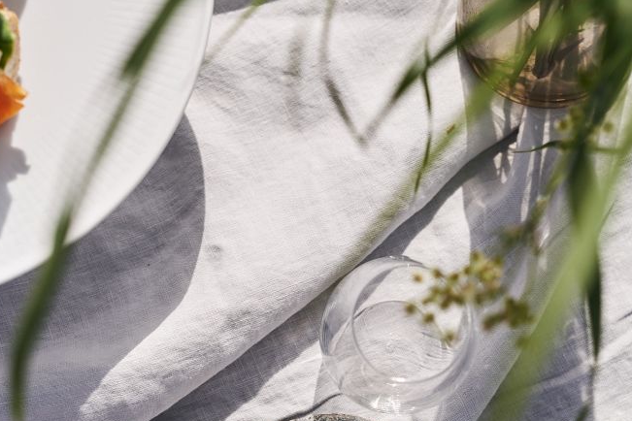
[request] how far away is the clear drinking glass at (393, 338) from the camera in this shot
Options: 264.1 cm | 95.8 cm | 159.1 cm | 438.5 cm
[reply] 95.8 cm
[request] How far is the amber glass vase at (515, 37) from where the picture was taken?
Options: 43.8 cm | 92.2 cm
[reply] 92.2 cm
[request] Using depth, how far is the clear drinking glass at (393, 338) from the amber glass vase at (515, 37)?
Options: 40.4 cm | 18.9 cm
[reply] 18.9 cm
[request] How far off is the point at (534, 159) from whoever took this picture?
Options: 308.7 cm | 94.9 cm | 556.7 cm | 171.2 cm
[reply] 94.9 cm
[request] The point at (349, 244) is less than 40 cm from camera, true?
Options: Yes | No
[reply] No
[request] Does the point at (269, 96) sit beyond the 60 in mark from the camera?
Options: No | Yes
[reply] No
